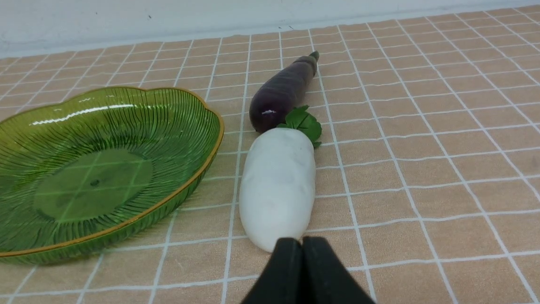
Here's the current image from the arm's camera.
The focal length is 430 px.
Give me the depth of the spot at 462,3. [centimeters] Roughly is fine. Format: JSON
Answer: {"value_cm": 71}
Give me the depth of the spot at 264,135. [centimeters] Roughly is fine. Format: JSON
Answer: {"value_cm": 36}
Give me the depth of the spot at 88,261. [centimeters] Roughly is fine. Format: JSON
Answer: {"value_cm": 33}
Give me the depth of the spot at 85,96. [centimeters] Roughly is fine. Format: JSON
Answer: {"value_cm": 48}
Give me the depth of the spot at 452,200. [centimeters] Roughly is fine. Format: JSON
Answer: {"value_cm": 34}
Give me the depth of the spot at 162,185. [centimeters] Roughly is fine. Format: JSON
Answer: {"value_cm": 40}
